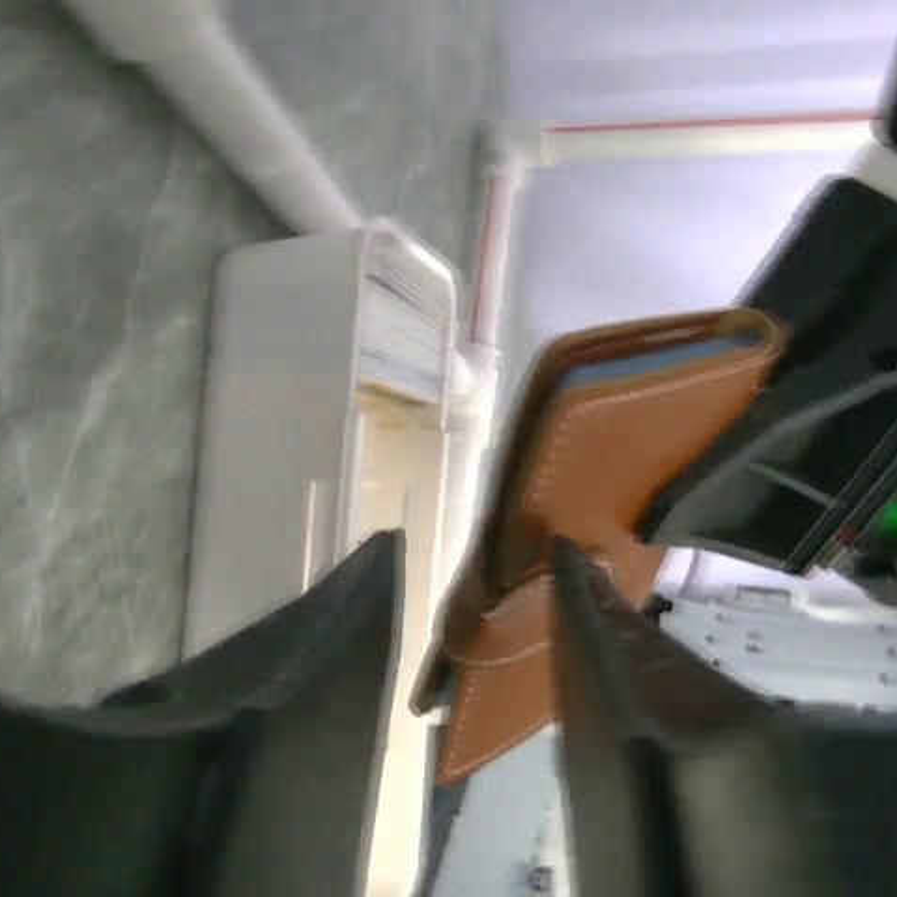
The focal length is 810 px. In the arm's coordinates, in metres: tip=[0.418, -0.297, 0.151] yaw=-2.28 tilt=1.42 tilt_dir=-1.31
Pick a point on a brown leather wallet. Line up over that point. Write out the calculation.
Brown leather wallet: at (606, 438)
Where the gripper would land: (475, 547)
Gap right in the picture ~ 0.014 m
Gap up in the picture ~ 0.021 m
Picture right, in the arm's axes = (cos(yaw), sin(yaw)) = (cos(-2.28), sin(-2.28)) = (-0.651, -0.759)
Picture up, in the arm's axes = (-sin(yaw), cos(yaw)) = (0.759, -0.651)
Move = gap right * picture right + gap up * picture up = 0.014 * (-0.651, -0.759) + 0.021 * (0.759, -0.651) = (0.007, -0.024) m
New position = tip + move = (0.418, -0.297) + (0.007, -0.024) = (0.425, -0.321) m
Length of the move = sqrt(0.007**2 + (-0.024)**2) = 0.025 m
Already lined up (within 0.02 m)? 0.025 >= 0.02, so no
